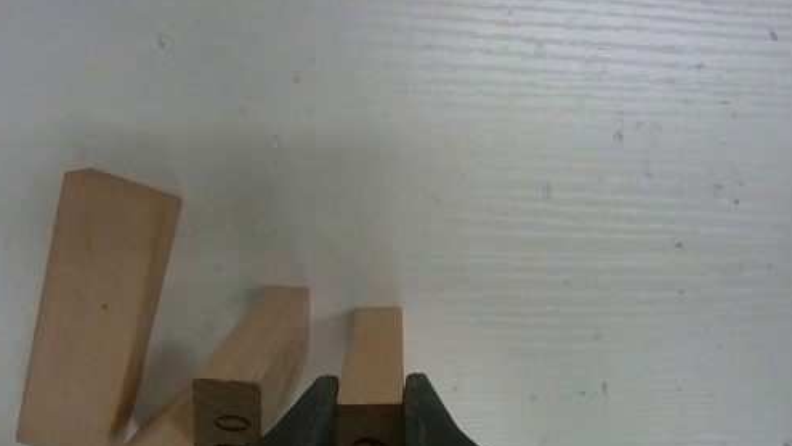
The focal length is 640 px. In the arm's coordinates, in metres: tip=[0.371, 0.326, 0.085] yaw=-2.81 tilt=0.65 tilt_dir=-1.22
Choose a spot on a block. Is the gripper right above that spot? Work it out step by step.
Block: at (113, 222)
Where the gripper would land: (373, 388)
Offset right in the picture ~ -0.076 m
Offset up in the picture ~ 0.036 m
Picture right, in the arm's axes = (cos(yaw), sin(yaw)) = (cos(-2.81), sin(-2.81)) = (-0.946, -0.326)
Picture up, in the arm's axes = (-sin(yaw), cos(yaw)) = (0.326, -0.946)
Move = offset right * picture right + offset up * picture up = -0.076 * (-0.946, -0.326) + 0.036 * (0.326, -0.946) = (0.084, -0.009) m
Target = tip + move = (0.371, 0.326) + (0.084, -0.009) = (0.455, 0.317) m
Length of the move = sqrt(0.084**2 + (-0.009)**2) = 0.084 m
Lined up (within 0.02 m)? 0.084 >= 0.02, so no
